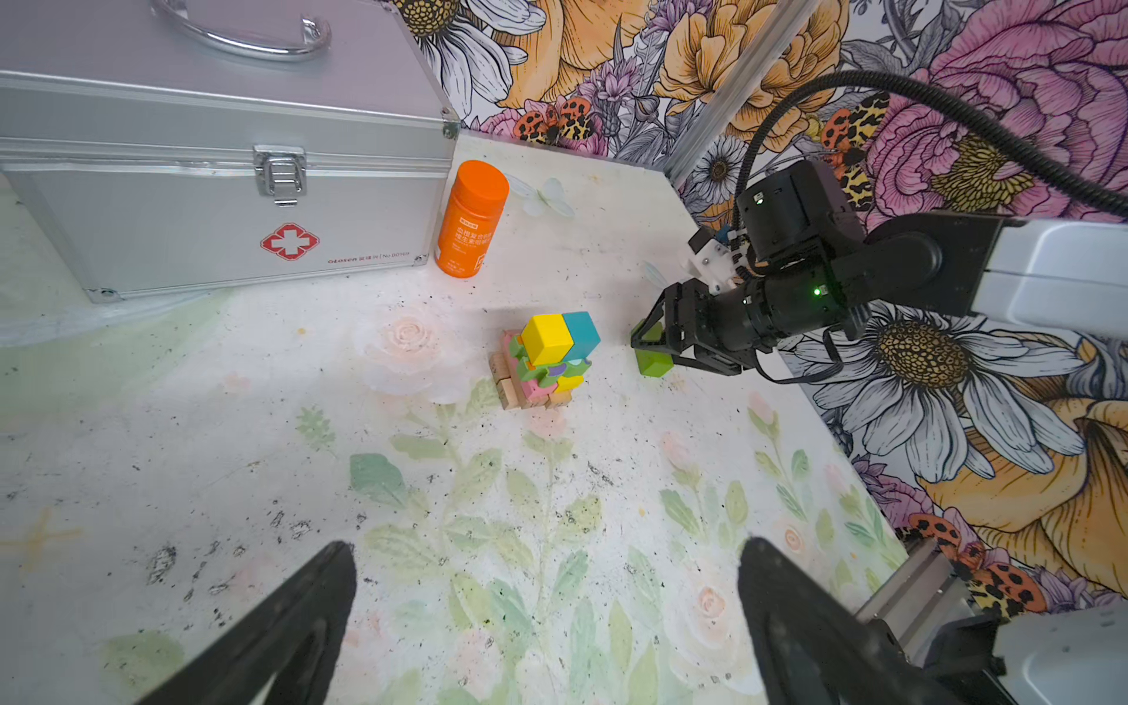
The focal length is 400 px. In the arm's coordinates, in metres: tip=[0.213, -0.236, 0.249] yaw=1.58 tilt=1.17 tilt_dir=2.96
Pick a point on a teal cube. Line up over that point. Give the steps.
Teal cube: at (581, 329)
Going straight down, the gripper lands at: (400, 634)
Offset right in the picture ~ 0.098 m
Offset up in the picture ~ 0.203 m
Picture right, in the arm's axes = (cos(yaw), sin(yaw)) = (cos(1.58), sin(1.58)) = (-0.009, 1.000)
Picture up, in the arm's axes = (-sin(yaw), cos(yaw)) = (-1.000, -0.009)
Move = offset right * picture right + offset up * picture up = 0.098 * (-0.009, 1.000) + 0.203 * (-1.000, -0.009) = (-0.204, 0.096) m
New position = tip + move = (0.213, -0.236) + (-0.204, 0.096) = (0.009, -0.140) m
Length of the move = sqrt((-0.204)**2 + 0.096**2) = 0.225 m
Lined up before moving (within 0.02 m)? 0.225 >= 0.02, so no
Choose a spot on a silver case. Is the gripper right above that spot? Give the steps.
Silver case: at (138, 116)
Going straight down, the gripper lands at: (400, 634)
Offset right in the picture ~ -0.203 m
Offset up in the picture ~ 0.206 m
Picture right, in the arm's axes = (cos(yaw), sin(yaw)) = (cos(1.58), sin(1.58)) = (-0.009, 1.000)
Picture up, in the arm's axes = (-sin(yaw), cos(yaw)) = (-1.000, -0.009)
Move = offset right * picture right + offset up * picture up = -0.203 * (-0.009, 1.000) + 0.206 * (-1.000, -0.009) = (-0.204, -0.205) m
New position = tip + move = (0.213, -0.236) + (-0.204, -0.205) = (0.009, -0.441) m
Length of the move = sqrt((-0.204)**2 + (-0.205)**2) = 0.289 m
Lined up (within 0.02 m)? 0.289 >= 0.02, so no
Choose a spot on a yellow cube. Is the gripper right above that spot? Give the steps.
Yellow cube: at (546, 336)
Going straight down, the gripper lands at: (400, 634)
Offset right in the picture ~ 0.064 m
Offset up in the picture ~ 0.185 m
Picture right, in the arm's axes = (cos(yaw), sin(yaw)) = (cos(1.58), sin(1.58)) = (-0.009, 1.000)
Picture up, in the arm's axes = (-sin(yaw), cos(yaw)) = (-1.000, -0.009)
Move = offset right * picture right + offset up * picture up = 0.064 * (-0.009, 1.000) + 0.185 * (-1.000, -0.009) = (-0.186, 0.062) m
New position = tip + move = (0.213, -0.236) + (-0.186, 0.062) = (0.027, -0.174) m
Length of the move = sqrt((-0.186)**2 + 0.062**2) = 0.196 m
Lined up (within 0.02 m)? 0.196 >= 0.02, so no
